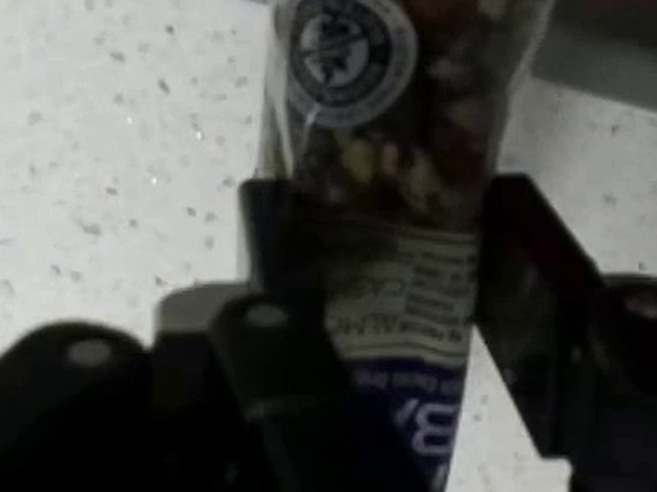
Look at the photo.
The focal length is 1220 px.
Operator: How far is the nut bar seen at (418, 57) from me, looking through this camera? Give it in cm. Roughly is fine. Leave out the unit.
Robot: 15
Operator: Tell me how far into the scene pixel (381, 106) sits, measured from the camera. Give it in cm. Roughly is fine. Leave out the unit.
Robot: 15
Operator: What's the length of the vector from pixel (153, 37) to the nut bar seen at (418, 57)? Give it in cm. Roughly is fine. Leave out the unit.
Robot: 10
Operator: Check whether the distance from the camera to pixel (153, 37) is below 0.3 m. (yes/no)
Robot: Yes.
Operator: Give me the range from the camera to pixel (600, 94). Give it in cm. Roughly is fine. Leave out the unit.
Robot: 24
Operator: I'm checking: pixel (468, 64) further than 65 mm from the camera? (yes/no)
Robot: Yes.
